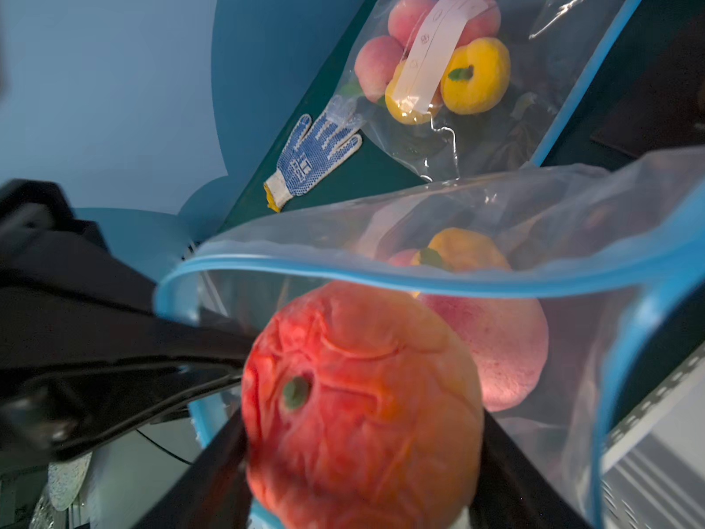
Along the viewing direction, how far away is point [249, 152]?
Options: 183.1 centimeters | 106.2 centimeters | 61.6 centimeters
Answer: 61.6 centimeters
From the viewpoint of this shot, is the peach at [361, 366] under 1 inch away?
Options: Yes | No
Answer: No
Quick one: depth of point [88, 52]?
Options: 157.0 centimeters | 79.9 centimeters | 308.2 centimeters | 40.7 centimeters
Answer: 40.7 centimeters
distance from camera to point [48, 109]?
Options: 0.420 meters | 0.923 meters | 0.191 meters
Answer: 0.420 meters
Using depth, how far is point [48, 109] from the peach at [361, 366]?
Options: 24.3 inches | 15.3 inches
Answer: 24.3 inches
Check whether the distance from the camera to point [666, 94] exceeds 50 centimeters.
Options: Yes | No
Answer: No
